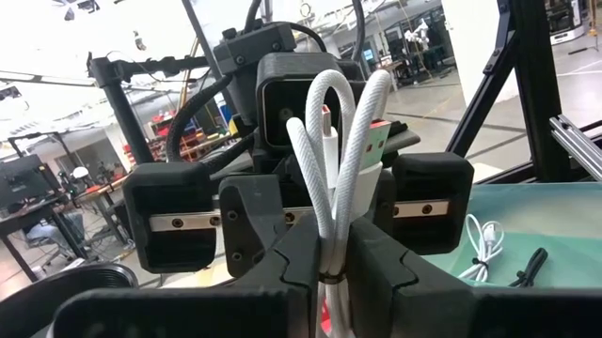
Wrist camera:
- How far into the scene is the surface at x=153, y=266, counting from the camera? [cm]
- 17.0 cm
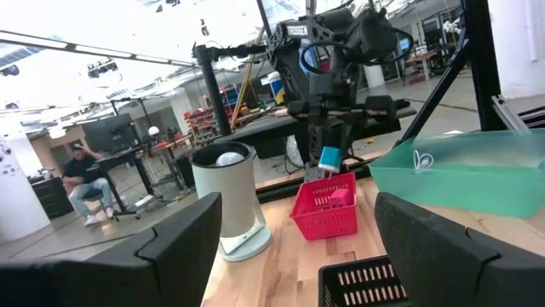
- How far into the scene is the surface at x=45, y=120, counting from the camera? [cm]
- 437.7 cm
